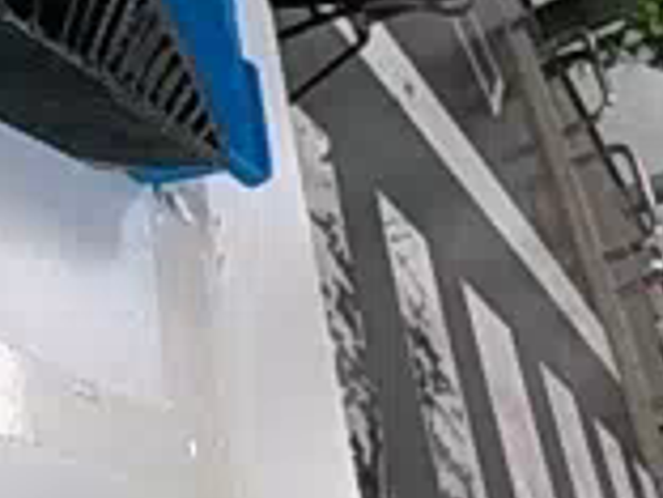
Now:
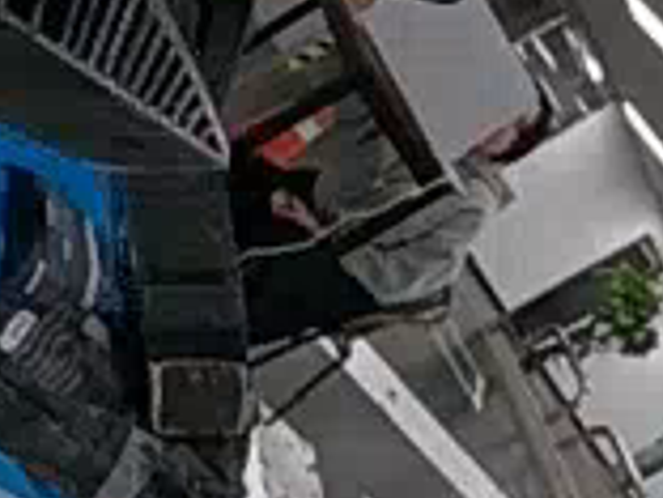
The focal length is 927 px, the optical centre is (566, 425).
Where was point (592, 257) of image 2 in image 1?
out of view
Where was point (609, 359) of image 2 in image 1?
[637, 71]
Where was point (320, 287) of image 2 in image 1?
out of view
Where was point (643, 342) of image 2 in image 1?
out of view
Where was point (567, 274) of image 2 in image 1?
out of view
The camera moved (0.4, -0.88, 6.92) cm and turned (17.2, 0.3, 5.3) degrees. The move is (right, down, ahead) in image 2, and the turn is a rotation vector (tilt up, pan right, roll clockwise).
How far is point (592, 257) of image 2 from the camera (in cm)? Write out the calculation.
Match in image 1: out of view, so can't triangulate
Depth ≈ 742.1 cm
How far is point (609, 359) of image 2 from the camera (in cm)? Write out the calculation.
Match in image 1: (637, 71)
Lens distortion: small
With the camera's turn undone = (637, 71) rotated by (-17.2, -0.3, -5.3) degrees = (609, 360)
Shift in y = 360 - 359 = 1 px, too small to triangulate
Depth ≈ 780.7 cm
